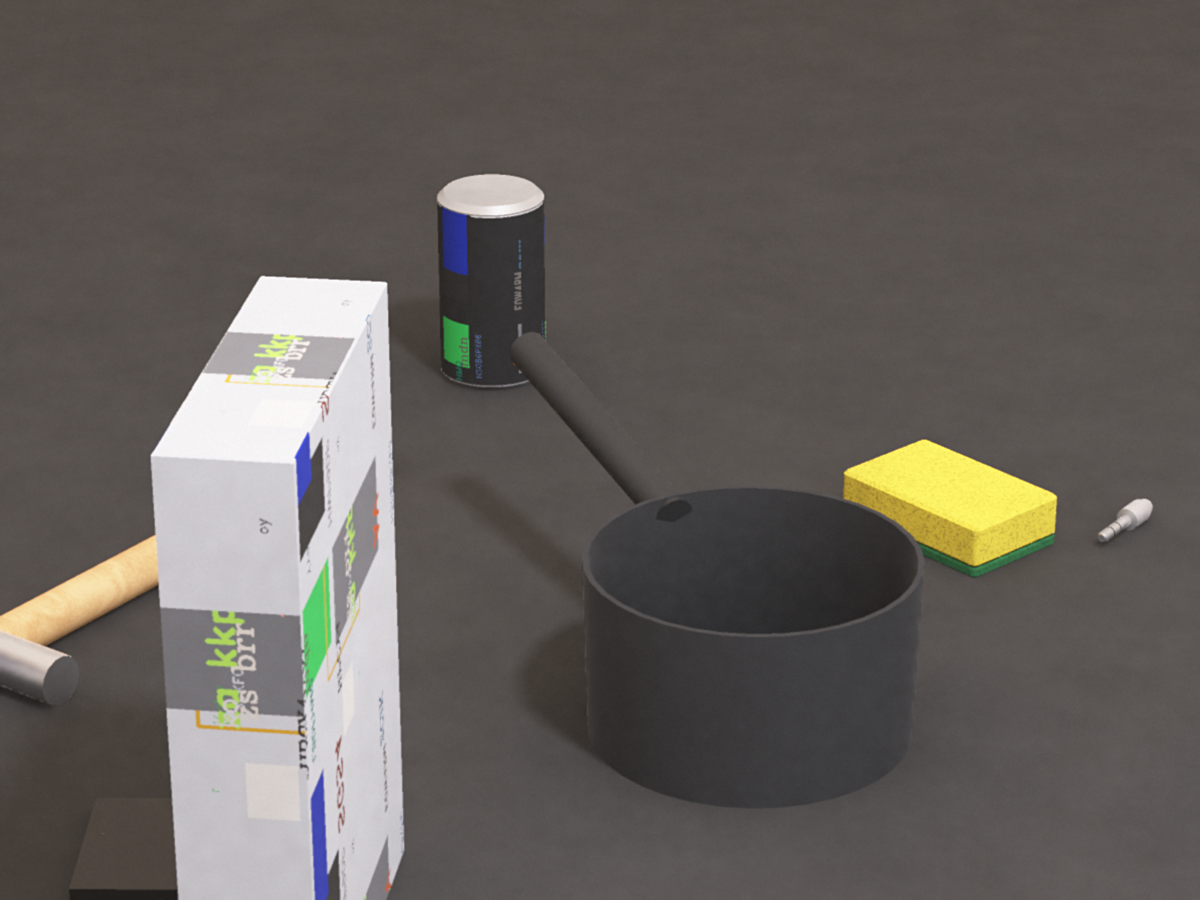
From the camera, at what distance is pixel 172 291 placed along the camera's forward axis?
2.253 meters

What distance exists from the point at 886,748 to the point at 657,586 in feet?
0.538

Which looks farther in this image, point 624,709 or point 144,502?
point 144,502

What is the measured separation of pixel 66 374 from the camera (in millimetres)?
2124

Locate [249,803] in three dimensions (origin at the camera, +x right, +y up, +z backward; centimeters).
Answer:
(-14.3, -14.4, -137.1)

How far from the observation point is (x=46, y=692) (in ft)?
5.636

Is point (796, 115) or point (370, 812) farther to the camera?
point (796, 115)

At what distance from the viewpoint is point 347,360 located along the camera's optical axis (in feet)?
4.590

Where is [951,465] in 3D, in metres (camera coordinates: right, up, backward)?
(0.201, -0.009, -1.922)

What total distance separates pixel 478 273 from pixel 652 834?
54.8cm

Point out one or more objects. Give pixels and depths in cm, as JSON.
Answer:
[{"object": "box", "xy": [284, 603], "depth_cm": 133.1}, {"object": "sponge", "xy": [956, 506], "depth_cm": 187.2}]

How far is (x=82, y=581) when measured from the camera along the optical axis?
5.910ft

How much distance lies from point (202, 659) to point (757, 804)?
38.1 centimetres

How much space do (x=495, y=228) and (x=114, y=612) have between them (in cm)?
37.6

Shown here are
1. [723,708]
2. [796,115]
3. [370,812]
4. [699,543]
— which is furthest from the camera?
[796,115]

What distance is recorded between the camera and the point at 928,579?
185.8 cm

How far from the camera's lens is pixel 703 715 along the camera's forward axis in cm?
161.5

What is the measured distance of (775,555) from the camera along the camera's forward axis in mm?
1756
